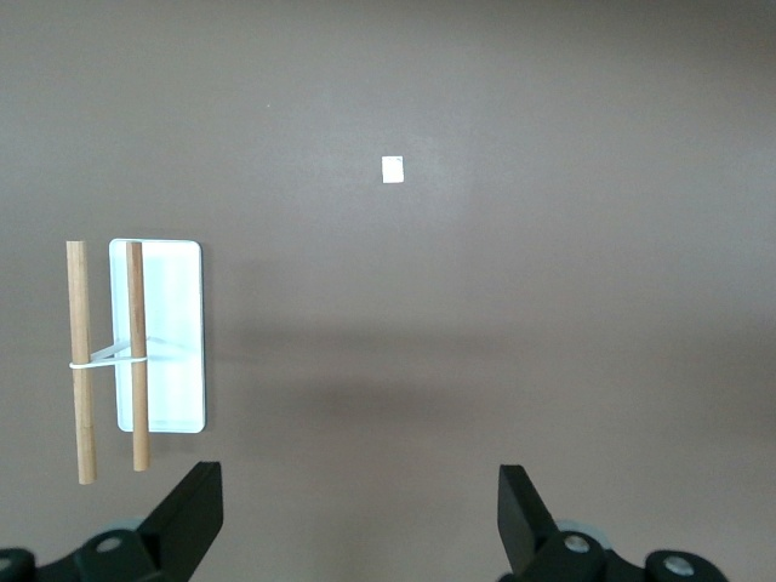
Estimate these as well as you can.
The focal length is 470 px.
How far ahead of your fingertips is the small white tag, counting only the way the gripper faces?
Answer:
About 409 millimeters along the axis.
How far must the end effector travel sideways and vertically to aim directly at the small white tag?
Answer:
Adjust 10 millimeters to the right and 185 millimeters up.
